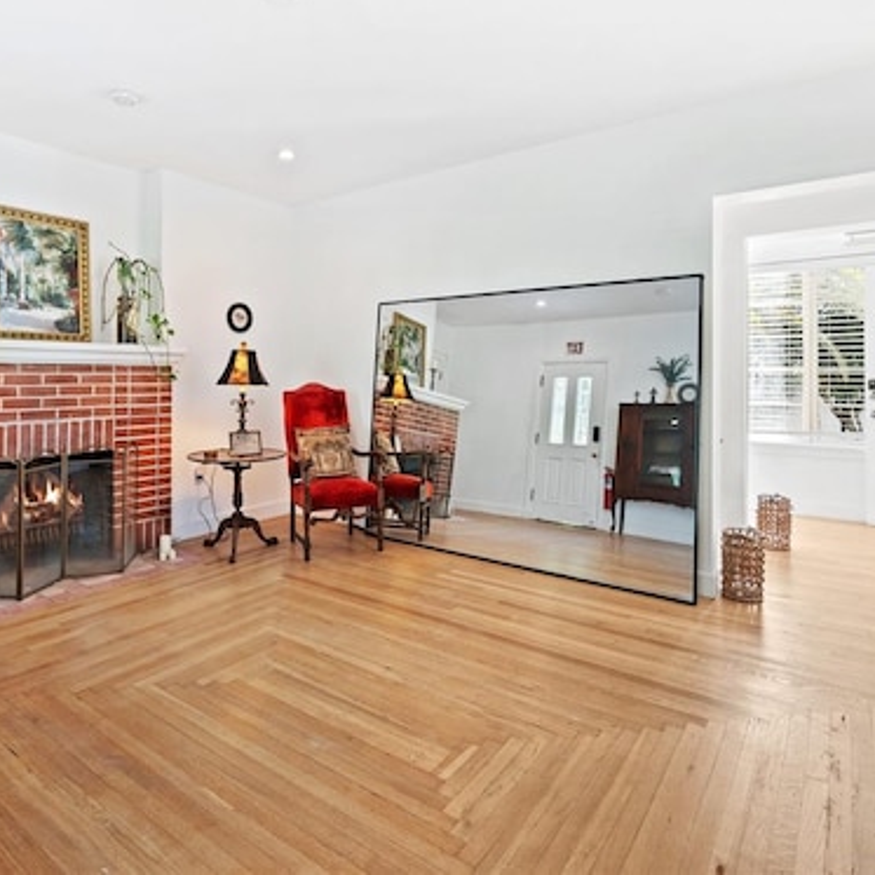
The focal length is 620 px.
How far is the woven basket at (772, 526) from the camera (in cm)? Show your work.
Edge pixels: (774, 493), (772, 551)
Actual size ≈ 40.2 cm
Apparent size = √((774 - 772)² + (551 - 493)²) = 58 px
Depth = focal length × actual size / apparent size = 620 × 40.2 / 58 = 429.7 cm
